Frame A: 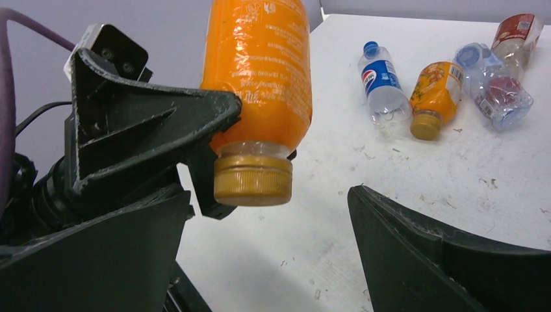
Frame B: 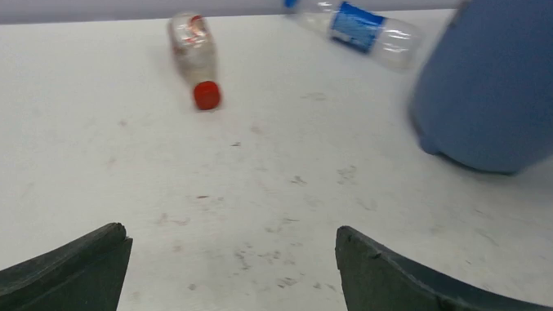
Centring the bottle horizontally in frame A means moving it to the left.
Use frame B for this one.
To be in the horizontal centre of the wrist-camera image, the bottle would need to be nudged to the right.
